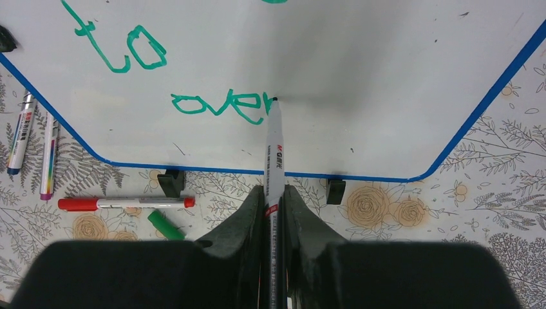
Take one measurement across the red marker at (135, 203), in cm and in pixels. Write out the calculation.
Actual size ≈ 14.3 cm
Edges: (58, 205), (194, 203)
Size in pixels = √((194 − 58)² + (205 − 203)²) = 136 px
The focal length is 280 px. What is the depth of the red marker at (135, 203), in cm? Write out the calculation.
Distance from the camera = focal length × actual size ÷ size in pixels = 280 × 14.3 ÷ 136 = 29.4 cm
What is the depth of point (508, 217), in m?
0.261
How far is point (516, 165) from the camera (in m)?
0.256
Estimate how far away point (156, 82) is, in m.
0.174
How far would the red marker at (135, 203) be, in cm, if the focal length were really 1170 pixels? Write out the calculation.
Distance from the camera = focal length × actual size ÷ size in pixels = 1170 × 14.3 ÷ 136 = 123.0 cm
